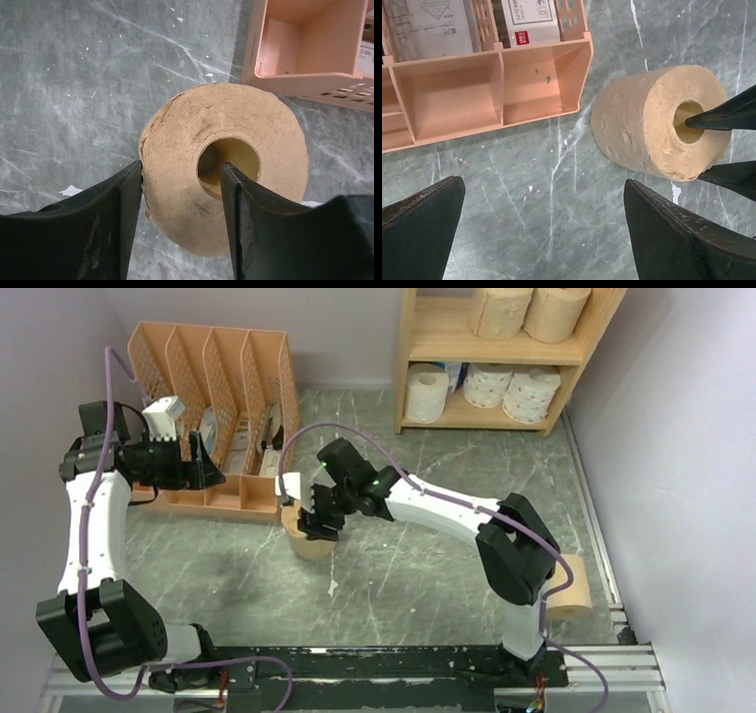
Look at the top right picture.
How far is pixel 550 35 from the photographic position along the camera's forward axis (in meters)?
0.31

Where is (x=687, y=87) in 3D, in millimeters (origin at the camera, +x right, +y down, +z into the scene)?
(111, -50, 300)

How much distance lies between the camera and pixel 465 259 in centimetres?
32.7

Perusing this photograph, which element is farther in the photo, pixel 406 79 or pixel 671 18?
pixel 671 18

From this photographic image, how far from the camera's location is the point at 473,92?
0.30 metres

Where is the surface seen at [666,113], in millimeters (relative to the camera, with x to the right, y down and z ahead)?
(89, -24, 291)

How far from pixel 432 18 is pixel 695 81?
0.25 meters

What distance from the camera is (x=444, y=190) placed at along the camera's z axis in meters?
0.12

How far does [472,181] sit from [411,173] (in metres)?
0.06

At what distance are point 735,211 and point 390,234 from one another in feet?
1.70

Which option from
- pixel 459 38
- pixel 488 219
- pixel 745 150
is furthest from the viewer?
pixel 745 150

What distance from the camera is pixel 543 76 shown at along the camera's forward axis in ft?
1.15

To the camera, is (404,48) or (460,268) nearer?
(404,48)

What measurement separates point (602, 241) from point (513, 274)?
118mm

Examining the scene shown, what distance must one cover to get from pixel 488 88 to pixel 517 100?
0.150ft

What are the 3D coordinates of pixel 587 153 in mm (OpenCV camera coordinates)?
(21, 17, 380)

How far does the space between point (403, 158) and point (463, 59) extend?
0.13 meters

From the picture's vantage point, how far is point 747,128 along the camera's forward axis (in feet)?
0.84

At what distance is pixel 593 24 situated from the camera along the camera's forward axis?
376 millimetres

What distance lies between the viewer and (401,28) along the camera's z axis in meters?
0.28

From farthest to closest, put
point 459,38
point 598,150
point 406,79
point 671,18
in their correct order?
1. point 671,18
2. point 598,150
3. point 459,38
4. point 406,79

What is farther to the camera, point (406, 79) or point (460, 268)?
point (460, 268)

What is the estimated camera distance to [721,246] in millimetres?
71
